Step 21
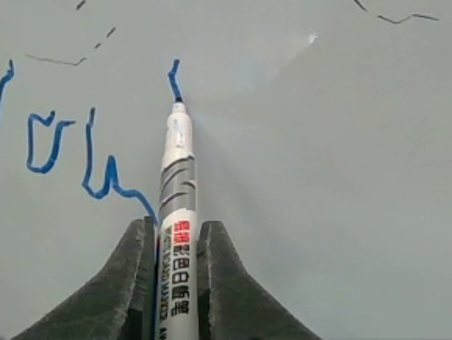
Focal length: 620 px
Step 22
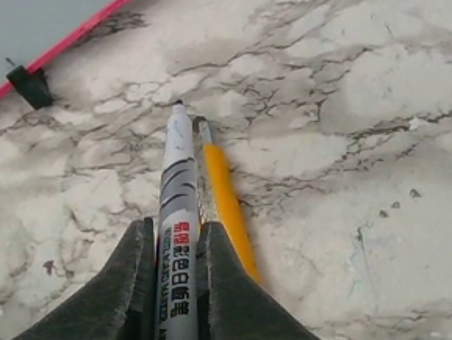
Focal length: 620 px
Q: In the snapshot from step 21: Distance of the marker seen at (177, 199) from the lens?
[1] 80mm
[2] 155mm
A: 2
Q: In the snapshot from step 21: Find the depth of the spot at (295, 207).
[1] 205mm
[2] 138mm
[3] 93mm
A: 1
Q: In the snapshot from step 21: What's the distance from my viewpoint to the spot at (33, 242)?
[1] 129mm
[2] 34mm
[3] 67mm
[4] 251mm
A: 4
